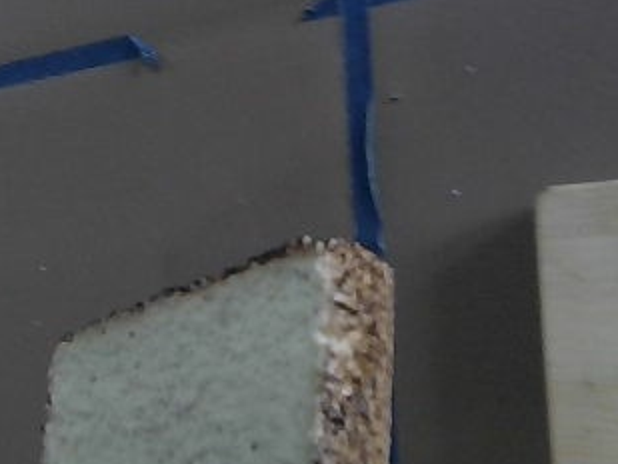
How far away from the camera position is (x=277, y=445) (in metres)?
0.16

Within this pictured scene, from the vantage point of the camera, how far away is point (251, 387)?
0.17 metres

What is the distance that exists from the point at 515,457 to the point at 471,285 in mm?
52

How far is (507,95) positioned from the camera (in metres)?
0.29

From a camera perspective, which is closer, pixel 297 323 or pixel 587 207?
pixel 297 323

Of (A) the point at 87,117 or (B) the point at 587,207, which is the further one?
(A) the point at 87,117

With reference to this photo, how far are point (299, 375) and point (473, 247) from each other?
134 millimetres

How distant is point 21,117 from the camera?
361mm

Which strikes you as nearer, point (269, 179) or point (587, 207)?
point (587, 207)

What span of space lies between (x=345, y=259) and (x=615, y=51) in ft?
0.48

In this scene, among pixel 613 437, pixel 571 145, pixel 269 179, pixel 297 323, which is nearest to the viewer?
pixel 297 323

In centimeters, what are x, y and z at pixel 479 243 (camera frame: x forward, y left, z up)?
(28.8, -5.2, -0.3)

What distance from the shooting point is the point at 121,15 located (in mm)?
348

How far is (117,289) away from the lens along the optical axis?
336mm

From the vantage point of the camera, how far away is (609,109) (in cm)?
28.0

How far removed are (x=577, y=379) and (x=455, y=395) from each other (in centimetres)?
3.8

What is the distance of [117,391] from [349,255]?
62mm

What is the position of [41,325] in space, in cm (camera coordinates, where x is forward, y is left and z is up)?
(34.6, 10.2, -3.6)

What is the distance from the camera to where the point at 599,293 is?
0.26 m

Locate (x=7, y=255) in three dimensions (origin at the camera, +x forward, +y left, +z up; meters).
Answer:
(0.356, 0.119, -0.009)

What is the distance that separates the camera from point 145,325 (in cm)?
19.8

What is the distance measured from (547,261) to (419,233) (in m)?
0.04

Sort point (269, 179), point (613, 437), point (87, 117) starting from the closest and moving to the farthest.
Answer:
1. point (613, 437)
2. point (269, 179)
3. point (87, 117)
